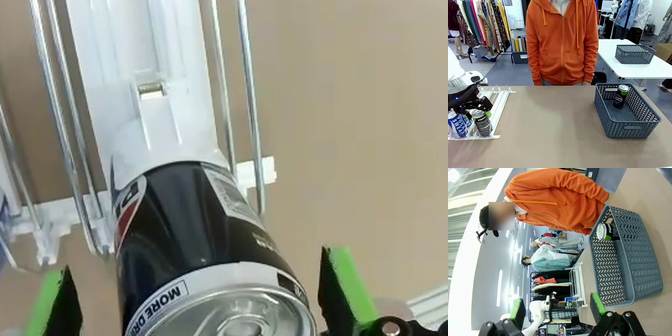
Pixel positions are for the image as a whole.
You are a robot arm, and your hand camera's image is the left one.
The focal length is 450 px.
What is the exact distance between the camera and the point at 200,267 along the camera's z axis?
0.387ft

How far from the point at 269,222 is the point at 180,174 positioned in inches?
5.33

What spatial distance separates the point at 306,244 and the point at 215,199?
0.169 metres

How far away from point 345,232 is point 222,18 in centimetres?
17.2

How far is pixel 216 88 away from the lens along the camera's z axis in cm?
24.1

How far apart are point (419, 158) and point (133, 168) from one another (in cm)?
21.3

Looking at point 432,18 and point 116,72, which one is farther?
point 432,18

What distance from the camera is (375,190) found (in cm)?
30.0

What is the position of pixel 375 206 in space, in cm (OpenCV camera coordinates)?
(10.8, 2.8, 30.6)

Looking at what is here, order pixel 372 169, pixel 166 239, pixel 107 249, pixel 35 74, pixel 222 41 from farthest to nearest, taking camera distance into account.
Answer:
pixel 372 169
pixel 107 249
pixel 222 41
pixel 35 74
pixel 166 239

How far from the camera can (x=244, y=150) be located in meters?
0.262

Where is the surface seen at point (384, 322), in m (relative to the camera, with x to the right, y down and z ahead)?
(0.041, 0.040, 0.106)

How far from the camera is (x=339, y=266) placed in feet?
0.438

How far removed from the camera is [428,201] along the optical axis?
1.049ft

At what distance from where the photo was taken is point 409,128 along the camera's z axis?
28.7cm

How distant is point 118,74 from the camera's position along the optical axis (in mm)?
218
